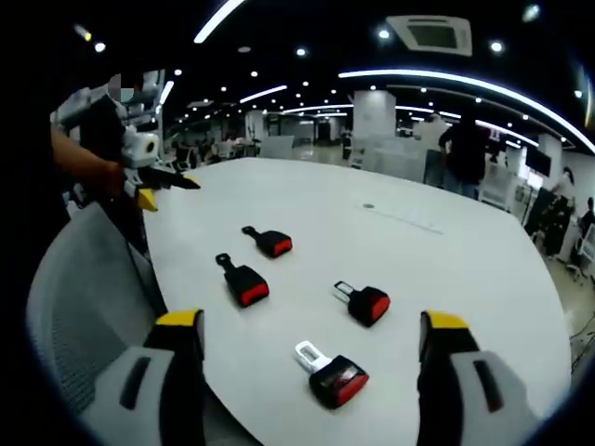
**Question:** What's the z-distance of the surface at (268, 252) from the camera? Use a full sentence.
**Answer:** In this image, the depth of the surface at (268, 252) is roughly 369 millimeters.

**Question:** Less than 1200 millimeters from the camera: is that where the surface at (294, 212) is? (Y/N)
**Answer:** Y.

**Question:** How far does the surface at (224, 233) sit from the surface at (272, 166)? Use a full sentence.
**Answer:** Going straight from the surface at (272, 166) to the surface at (224, 233) covers 955 millimeters.

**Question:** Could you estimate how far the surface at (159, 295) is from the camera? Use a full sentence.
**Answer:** The distance between the lens and the surface at (159, 295) is 272 millimeters.

